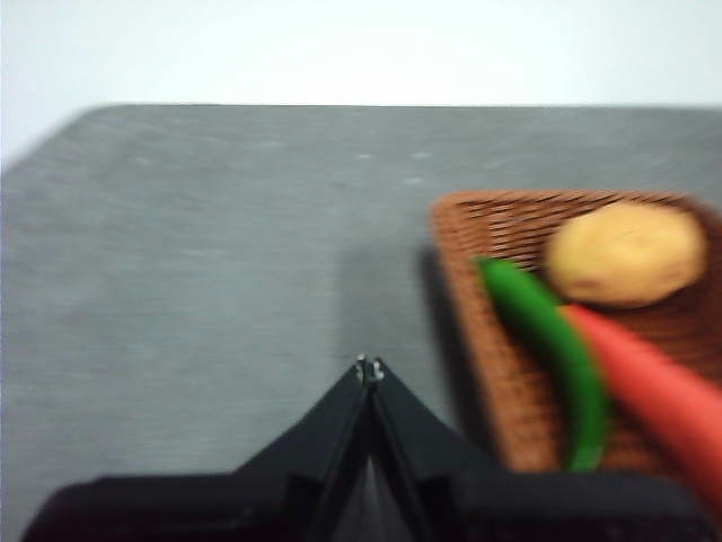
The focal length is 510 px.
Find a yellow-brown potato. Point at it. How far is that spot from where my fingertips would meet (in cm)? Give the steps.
Where the fingertips would meet: pixel (373, 394), depth ≈ 12.3 cm
Yellow-brown potato: pixel (626, 254), depth ≈ 29.5 cm
Ahead = object depth − fingertip depth = 29.5 − 12.3 = 17.2 cm
Right of the fingertips ≈ 14.6 cm
Down from the fingertips ≈ -3.9 cm
Straight-line distance = √(ahead² + right² + down²) = √(17.2² + 14.6² + (-3.9)²) = 22.9 cm
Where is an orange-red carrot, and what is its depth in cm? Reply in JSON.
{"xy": [656, 384], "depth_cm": 24.3}
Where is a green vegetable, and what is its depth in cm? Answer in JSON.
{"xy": [552, 350], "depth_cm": 26.6}
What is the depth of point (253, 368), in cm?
29.2
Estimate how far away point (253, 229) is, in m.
0.42
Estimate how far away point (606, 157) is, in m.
0.59
